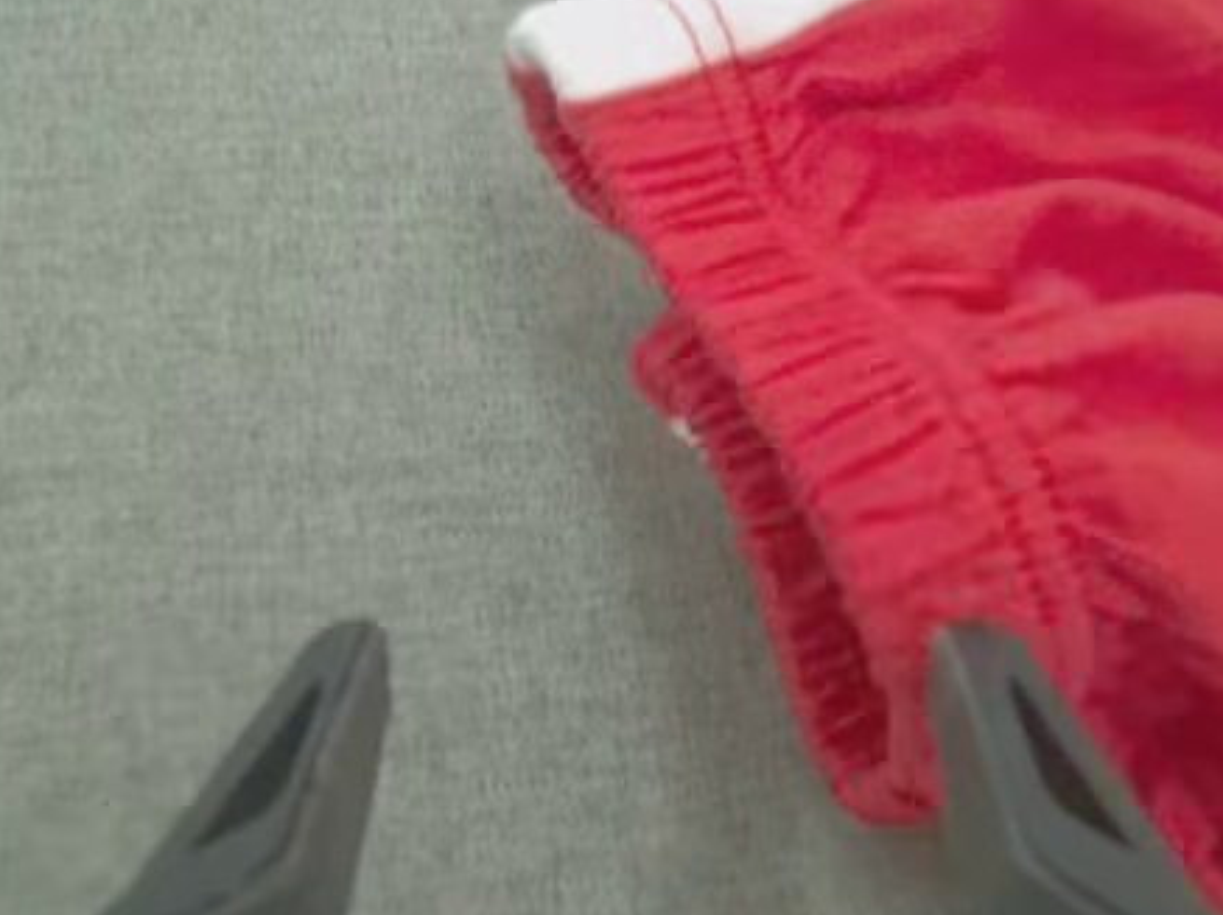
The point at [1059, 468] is 4.3 cm above the table.
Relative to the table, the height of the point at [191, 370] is 0.0 cm.
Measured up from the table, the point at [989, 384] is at 4.3 cm.
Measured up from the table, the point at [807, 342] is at 4.1 cm.
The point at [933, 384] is 4.4 cm above the table.
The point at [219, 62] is 0.0 cm above the table.
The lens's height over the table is 13.1 cm.
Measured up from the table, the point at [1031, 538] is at 4.2 cm.
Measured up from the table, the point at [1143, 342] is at 4.4 cm.
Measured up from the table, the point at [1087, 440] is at 4.3 cm.
